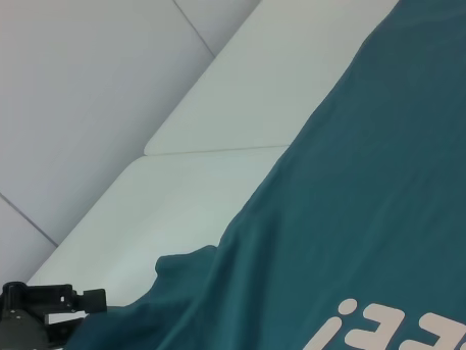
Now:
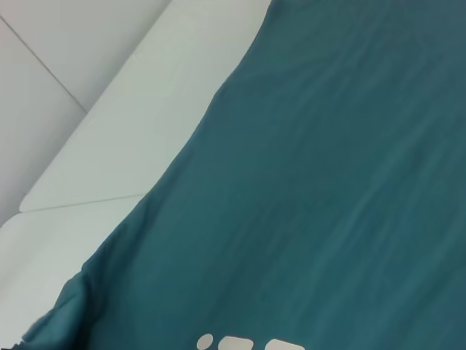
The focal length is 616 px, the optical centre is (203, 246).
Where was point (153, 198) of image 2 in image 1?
[289, 151]
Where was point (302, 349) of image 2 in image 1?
[464, 327]
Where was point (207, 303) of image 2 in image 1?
[350, 267]
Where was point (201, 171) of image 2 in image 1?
[344, 126]
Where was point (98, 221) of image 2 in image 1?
[227, 171]
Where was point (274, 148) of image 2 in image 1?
[432, 105]
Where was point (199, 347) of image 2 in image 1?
[341, 311]
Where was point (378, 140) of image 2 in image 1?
out of view
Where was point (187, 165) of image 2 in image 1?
[327, 119]
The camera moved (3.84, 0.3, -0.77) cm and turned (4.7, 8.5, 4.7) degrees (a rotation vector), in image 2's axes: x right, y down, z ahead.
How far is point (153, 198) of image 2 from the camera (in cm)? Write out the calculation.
Same point in image 1: (289, 151)
Lens distortion: small
With the camera's turn undone = (289, 151) rotated by (-4.7, -8.5, -4.7) degrees = (191, 200)
Shift in x = 191 - 153 = 38 px
Pixels from centre = 191 - 203 = -12 px
Depth = (focal length * move right - pixels from centre * move ahead) / shift = (616 * 3.84 - (-12) * (-0.77)) / 38 = (2365.44 - 9.24) / 38 = 2356.2 / 38 = 62.0 cm
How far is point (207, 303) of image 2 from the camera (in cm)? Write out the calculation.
Same point in image 1: (350, 267)
Lens distortion: small
With the camera's turn undone = (350, 267) rotated by (-4.7, -8.5, -4.7) degrees = (260, 309)
Shift in x = 260 - 207 = 53 px
Pixels from centre = 260 - 203 = 57 px
Depth = (focal length * move right - pixels from centre * move ahead) / shift = (616 * 3.84 - 57 * (-0.77)) / 53 = (2365.44 - (-43.89)) / 53 = 2409.33 / 53 = 45.5 cm
